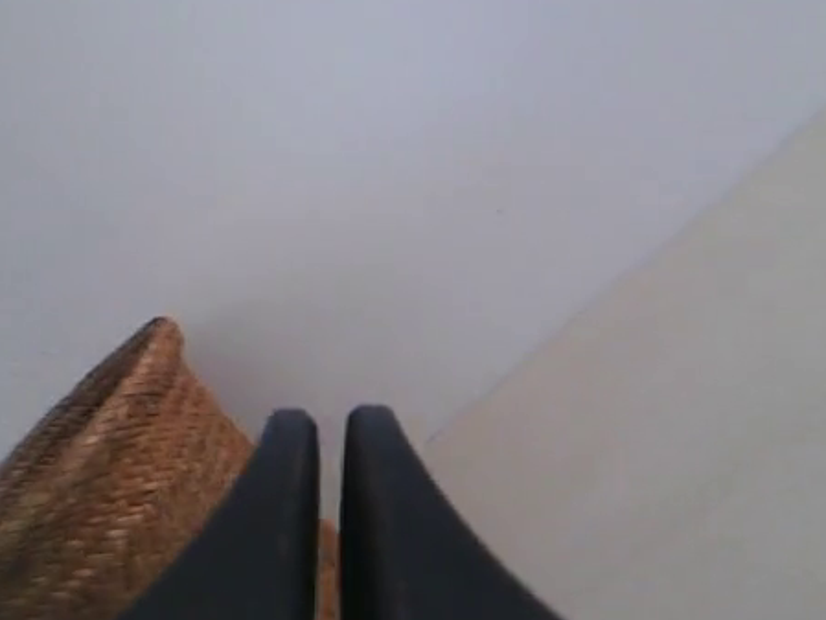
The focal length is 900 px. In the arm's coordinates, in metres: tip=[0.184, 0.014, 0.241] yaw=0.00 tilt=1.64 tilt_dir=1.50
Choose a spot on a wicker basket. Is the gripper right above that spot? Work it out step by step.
Wicker basket: pixel (61, 547)
Spot straight below the gripper: below the image
Error right in the image ≈ -0.229 m
Error up in the image ≈ 0.278 m
Image right, in the arm's axes = (cos(yaw), sin(yaw)) = (cos(0.00), sin(0.00)) = (1.000, 0.000)
Image up, in the arm's axes = (-sin(yaw), cos(yaw)) = (0.000, 1.000)
Move = error right × image right + error up × image up = -0.229 × (1.000, 0.000) + 0.278 × (0.000, 1.000) = (-0.229, 0.278) m
New position = tip + move = (0.184, 0.014) + (-0.229, 0.278) = (-0.045, 0.292) m
Distance to move = √((-0.229)² + 0.278²) = 0.360 m
Lined up (within 0.02 m)? 0.360 ≥ 0.02, so no
